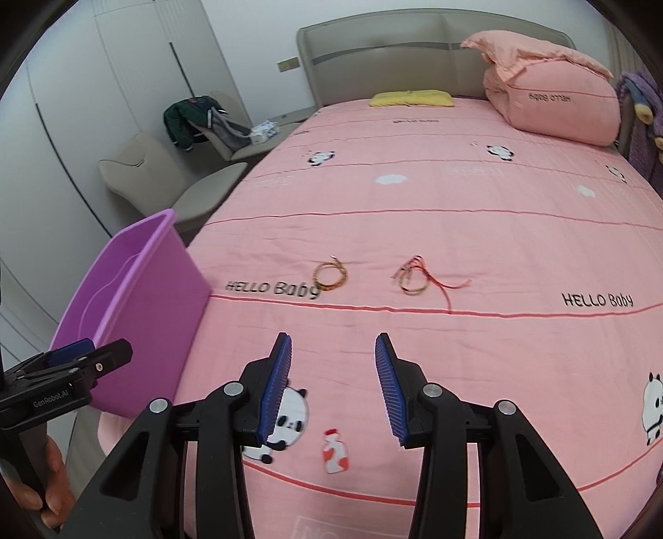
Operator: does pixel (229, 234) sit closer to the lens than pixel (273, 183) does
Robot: Yes
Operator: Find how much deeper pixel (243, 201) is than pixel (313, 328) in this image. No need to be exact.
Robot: By about 13 inches.
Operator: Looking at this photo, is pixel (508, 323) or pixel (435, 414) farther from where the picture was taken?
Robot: Pixel (508, 323) is further away.
